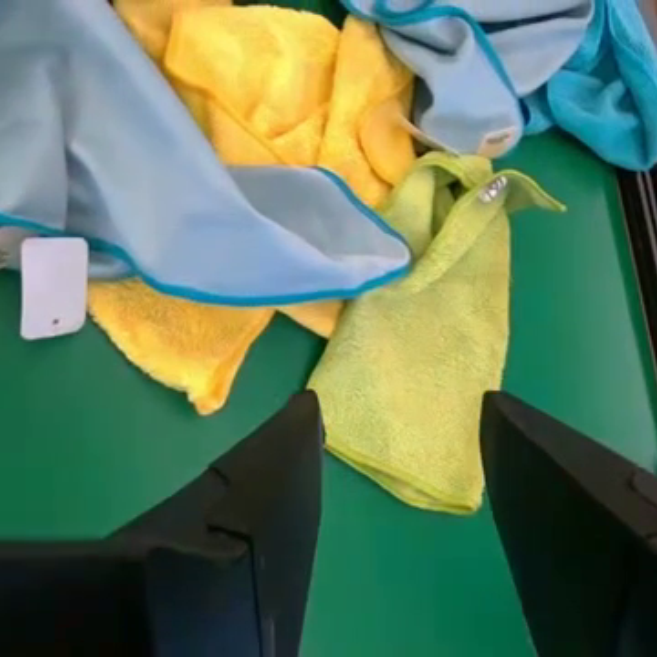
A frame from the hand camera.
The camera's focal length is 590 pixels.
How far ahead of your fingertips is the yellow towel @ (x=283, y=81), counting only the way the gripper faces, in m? 0.303m
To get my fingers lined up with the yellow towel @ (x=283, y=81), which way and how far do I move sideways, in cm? left by 4.8cm
